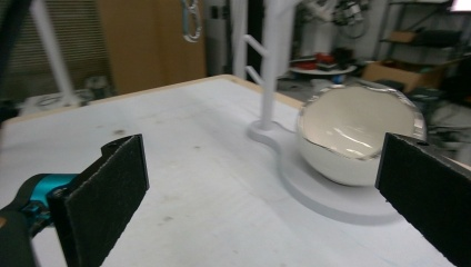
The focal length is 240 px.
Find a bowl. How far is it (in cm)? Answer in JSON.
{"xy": [347, 117], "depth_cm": 32.3}
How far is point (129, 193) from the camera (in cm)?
7.7
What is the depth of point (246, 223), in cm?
25.4
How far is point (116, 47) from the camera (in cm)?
178.8
